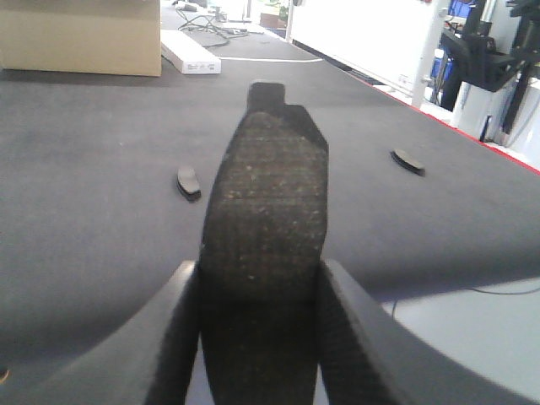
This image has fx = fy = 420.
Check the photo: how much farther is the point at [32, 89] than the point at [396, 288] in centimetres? 50.6 cm.
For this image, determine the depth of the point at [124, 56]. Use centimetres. 130.1 cm.
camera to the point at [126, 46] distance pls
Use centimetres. 129.1 cm.
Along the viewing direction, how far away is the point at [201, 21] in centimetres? 273.2 cm.
